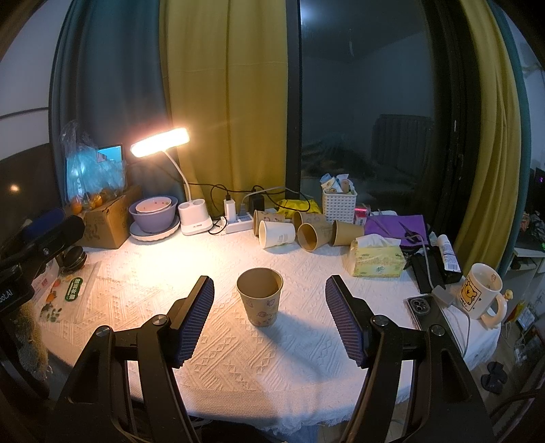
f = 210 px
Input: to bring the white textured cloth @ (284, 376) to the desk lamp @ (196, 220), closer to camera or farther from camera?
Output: Farther
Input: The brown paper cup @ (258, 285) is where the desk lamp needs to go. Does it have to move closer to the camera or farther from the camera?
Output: Closer
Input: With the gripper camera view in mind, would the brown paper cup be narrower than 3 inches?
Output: Yes
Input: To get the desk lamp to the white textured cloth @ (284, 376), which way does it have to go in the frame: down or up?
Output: Down
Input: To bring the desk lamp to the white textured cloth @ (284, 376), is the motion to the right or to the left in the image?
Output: Right
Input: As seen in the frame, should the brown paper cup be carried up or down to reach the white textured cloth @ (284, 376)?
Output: Down
